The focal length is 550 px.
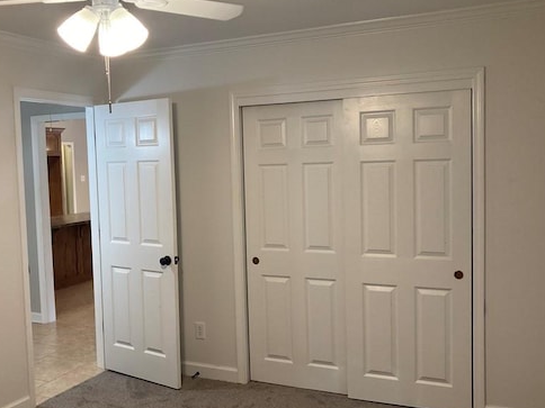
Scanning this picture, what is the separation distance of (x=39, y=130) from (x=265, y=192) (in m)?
2.69

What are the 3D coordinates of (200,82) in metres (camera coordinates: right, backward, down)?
(-0.50, -3.86, -0.85)

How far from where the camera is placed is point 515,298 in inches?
127

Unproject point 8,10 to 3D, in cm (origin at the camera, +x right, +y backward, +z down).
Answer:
(-137, -278, -100)

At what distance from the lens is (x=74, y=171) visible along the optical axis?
29.5ft

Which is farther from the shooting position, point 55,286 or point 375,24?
point 55,286

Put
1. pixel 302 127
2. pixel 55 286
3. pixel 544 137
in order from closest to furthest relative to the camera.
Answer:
pixel 544 137, pixel 302 127, pixel 55 286

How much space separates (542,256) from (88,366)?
326 cm

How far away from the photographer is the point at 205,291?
3.98 metres

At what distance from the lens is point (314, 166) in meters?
3.67

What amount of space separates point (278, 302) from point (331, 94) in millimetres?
1448

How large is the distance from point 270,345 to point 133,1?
8.46 ft

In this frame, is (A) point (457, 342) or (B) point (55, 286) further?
(B) point (55, 286)

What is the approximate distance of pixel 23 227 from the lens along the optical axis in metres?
3.44

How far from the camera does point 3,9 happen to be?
276 centimetres

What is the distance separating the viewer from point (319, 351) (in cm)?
377

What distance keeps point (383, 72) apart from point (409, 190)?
2.41ft

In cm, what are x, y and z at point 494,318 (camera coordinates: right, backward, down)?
(127, -328, 66)

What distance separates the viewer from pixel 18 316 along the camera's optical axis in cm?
341

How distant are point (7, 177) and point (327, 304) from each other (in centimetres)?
220

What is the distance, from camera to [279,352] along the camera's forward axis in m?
3.87

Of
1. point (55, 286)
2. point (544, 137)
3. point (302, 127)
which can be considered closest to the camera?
point (544, 137)
